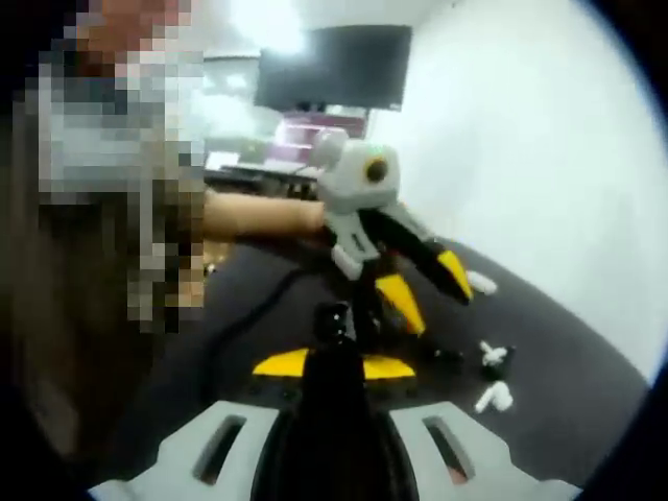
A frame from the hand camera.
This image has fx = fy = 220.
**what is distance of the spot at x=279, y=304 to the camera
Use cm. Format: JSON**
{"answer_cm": 17.0}

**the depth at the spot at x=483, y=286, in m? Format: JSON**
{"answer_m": 0.282}

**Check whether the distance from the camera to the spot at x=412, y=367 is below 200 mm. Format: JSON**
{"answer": true}

